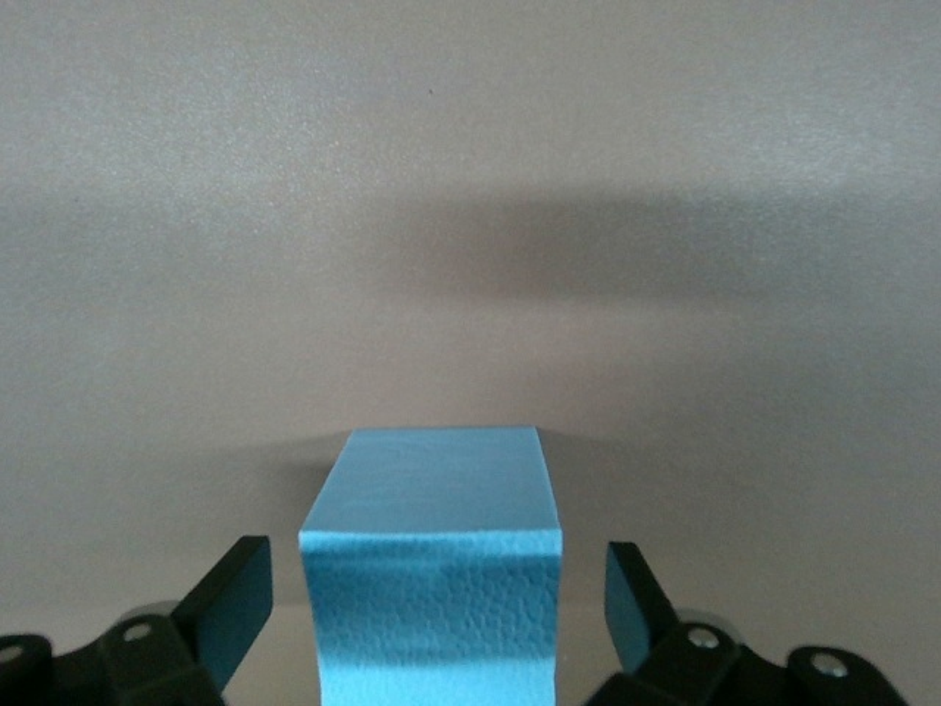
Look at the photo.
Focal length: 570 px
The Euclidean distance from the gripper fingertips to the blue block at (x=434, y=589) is 41 millimetres.
